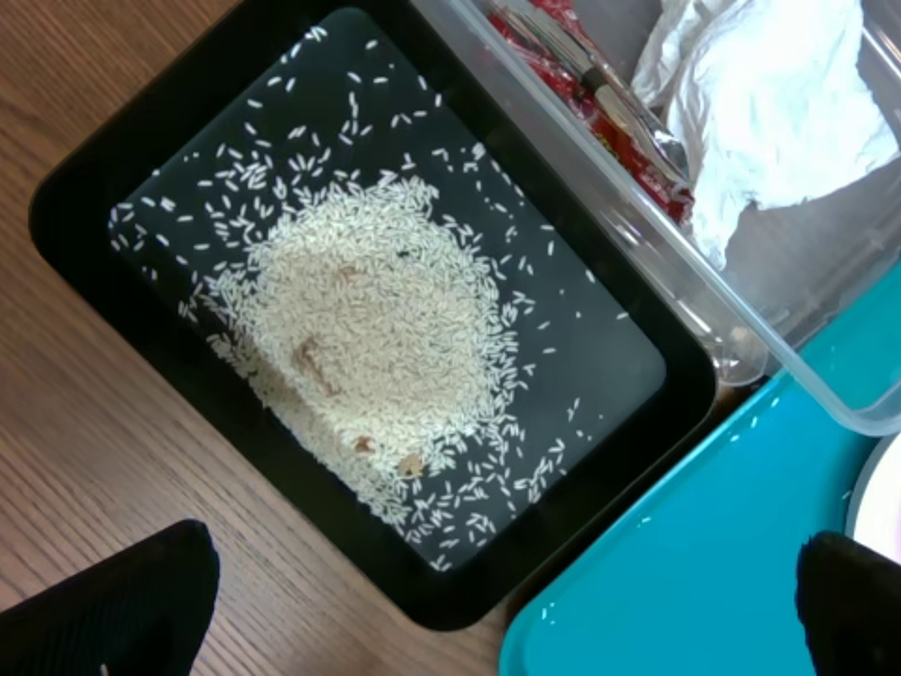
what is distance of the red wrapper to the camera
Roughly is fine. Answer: 11 inches.
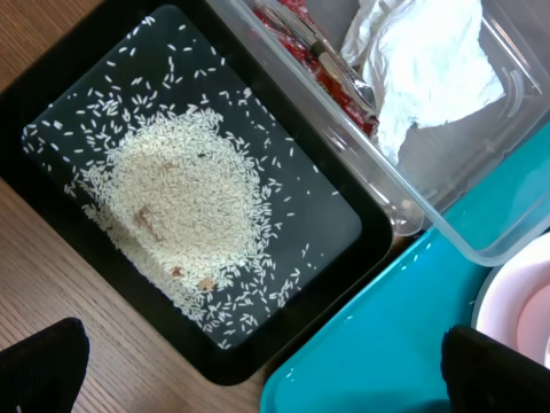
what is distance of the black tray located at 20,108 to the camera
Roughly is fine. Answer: 11 inches.
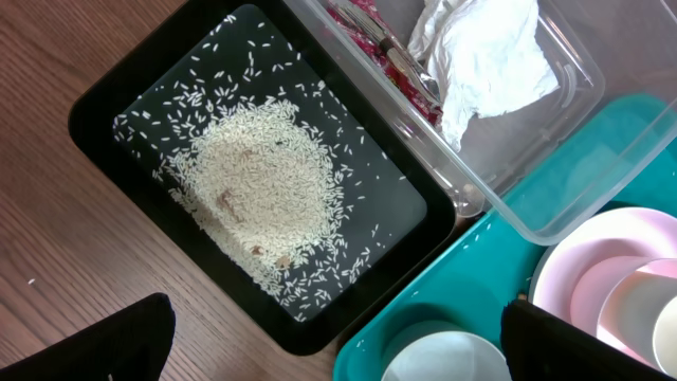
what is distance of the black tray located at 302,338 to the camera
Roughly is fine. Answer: 12 inches.
